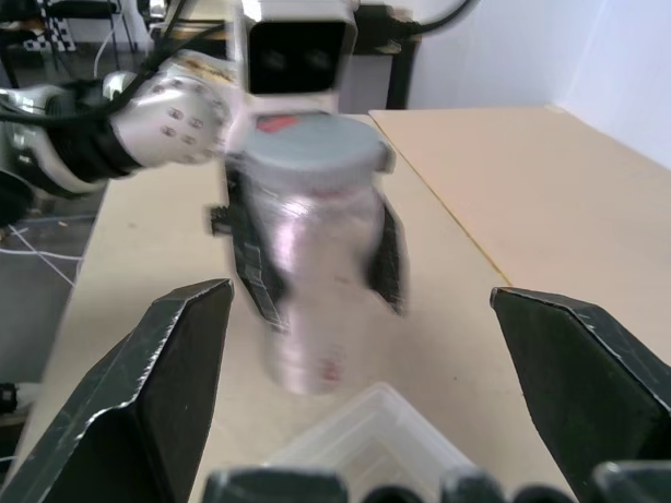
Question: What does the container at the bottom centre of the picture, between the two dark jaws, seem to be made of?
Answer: Clear plastic

Question: Identify the one closer to the camera: the point at 190,442 or the point at 82,155. Answer in a sentence.
Answer: Pretty sure it's the point at 190,442.

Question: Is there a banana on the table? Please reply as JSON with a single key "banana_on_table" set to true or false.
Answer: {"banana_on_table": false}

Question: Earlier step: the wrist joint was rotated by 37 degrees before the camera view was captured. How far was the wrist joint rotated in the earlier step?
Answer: 37 degrees

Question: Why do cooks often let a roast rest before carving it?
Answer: Resting lets the juices settle back through the meat, so less runs out when it is cut.

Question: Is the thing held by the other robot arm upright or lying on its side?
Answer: It is being held upright.

